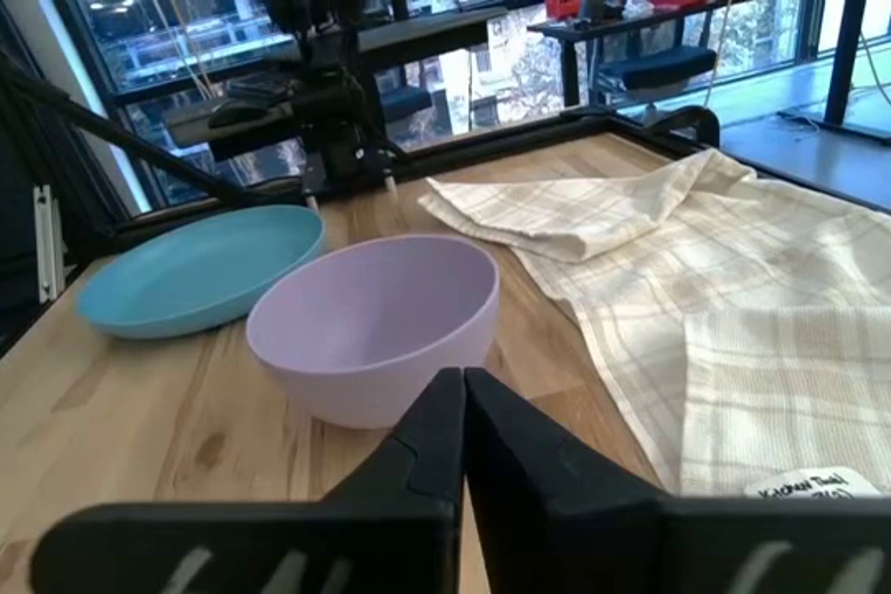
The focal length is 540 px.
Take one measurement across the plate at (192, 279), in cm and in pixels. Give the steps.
Real size ≈ 23.3 cm
Edges: (81, 315), (324, 234)
Size in the image = sqrt((324 - 81)^2 + (315 - 234)^2) = 256 px
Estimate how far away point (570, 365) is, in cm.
33.9
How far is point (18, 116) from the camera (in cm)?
62.0
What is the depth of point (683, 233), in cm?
43.7
